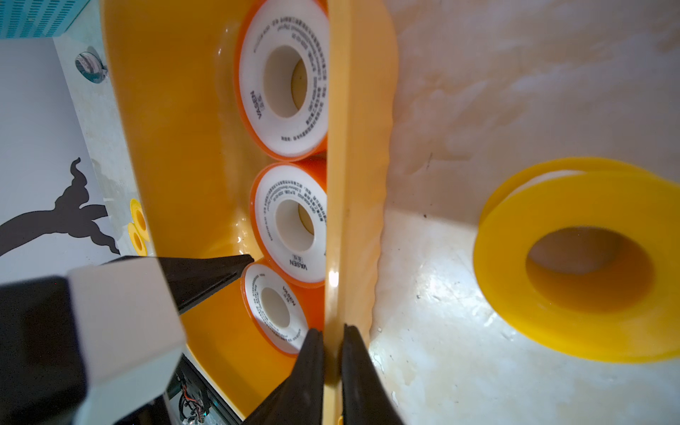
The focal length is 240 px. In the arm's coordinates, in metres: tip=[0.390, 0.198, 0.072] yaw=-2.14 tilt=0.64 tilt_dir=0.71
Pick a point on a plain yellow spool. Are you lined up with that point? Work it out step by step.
Plain yellow spool: pixel (589, 264)
Spot straight below the gripper: (392, 274)
Error right in the image ≈ 0.075 m
Error up in the image ≈ 0.031 m
Image right, in the arm's axes = (cos(yaw), sin(yaw)) = (cos(-2.14), sin(-2.14)) = (-0.539, -0.842)
Image up, in the arm's axes = (-sin(yaw), cos(yaw)) = (0.842, -0.539)
Move = error right · image right + error up · image up = 0.075 · (-0.539, -0.842) + 0.031 · (0.842, -0.539) = (-0.014, -0.080) m
Target = tip + move = (0.390, 0.198) + (-0.014, -0.080) = (0.376, 0.118) m
Distance to move = √((-0.014)² + (-0.080)²) = 0.081 m
Lined up (within 0.02 m)? 0.081 ≥ 0.02, so no
